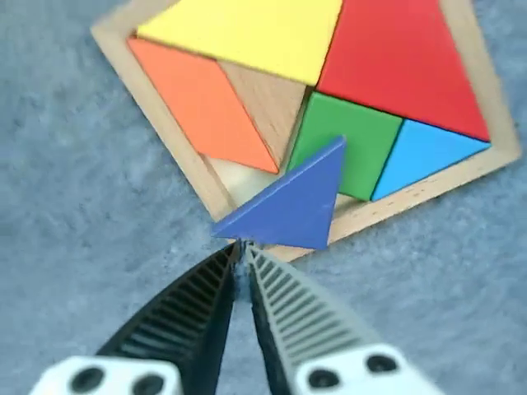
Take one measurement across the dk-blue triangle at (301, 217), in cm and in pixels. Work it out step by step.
True size ≈ 3.4 cm
Edges: (275, 182), (323, 248)
Size in the image = √((323 - 275)² + (248 - 182)²) = 82 px
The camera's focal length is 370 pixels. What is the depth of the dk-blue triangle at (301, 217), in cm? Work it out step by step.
Depth = focal length × true size / size in the image = 370 × 3.4 / 82 = 15.3 cm
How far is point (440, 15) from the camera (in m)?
0.127
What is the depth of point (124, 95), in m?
0.151
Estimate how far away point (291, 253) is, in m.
0.162
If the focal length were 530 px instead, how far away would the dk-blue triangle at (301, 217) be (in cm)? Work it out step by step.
Depth = focal length × true size / size in the image = 530 × 3.4 / 82 = 22.0 cm
